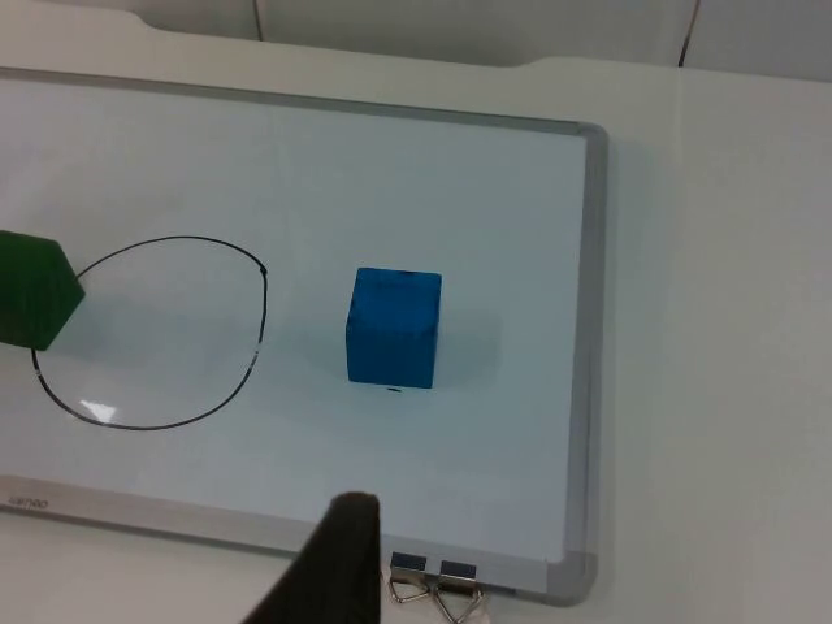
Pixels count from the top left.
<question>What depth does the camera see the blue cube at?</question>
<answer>43 centimeters.</answer>
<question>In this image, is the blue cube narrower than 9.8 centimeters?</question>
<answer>Yes.</answer>
